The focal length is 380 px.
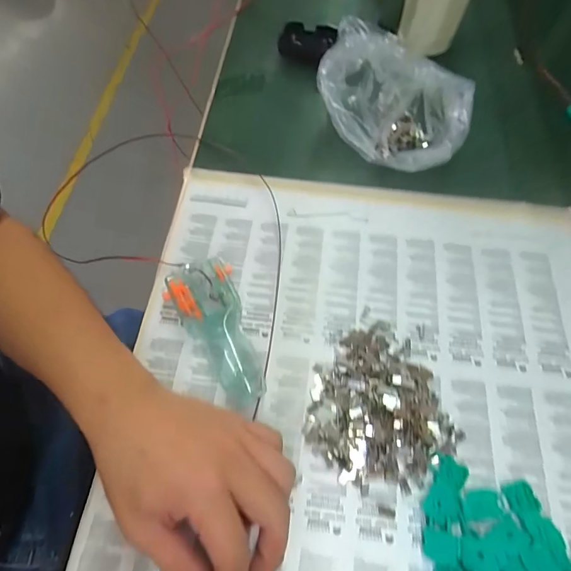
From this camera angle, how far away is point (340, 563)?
243mm

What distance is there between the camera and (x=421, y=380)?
29.5 centimetres

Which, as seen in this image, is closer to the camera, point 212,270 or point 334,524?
point 334,524

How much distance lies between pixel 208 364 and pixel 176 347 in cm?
3.1

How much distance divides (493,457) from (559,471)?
1.84 inches

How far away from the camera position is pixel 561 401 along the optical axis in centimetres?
29.1

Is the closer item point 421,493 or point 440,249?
point 421,493

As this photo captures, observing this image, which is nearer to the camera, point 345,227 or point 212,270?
point 212,270

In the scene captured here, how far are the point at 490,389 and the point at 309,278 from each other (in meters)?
0.17

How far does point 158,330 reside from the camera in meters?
0.32

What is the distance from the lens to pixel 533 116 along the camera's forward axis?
0.51 metres

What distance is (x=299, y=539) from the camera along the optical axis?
25.0cm

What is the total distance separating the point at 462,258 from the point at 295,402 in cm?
20.6

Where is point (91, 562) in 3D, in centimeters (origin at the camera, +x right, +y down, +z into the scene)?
(-12.6, 18.0, 24.4)

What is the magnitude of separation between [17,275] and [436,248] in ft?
1.16

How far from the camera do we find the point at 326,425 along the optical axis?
281mm

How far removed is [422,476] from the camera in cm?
26.2

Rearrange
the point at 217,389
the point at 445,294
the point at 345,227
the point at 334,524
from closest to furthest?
the point at 334,524 < the point at 217,389 < the point at 445,294 < the point at 345,227

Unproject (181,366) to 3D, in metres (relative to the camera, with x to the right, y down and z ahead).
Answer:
(-0.084, 0.065, 0.303)

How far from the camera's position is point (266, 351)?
30.9cm

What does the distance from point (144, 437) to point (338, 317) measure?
6.87 inches

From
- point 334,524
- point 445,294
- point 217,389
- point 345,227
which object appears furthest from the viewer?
point 345,227

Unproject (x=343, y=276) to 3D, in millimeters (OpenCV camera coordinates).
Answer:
(52, -8, 338)
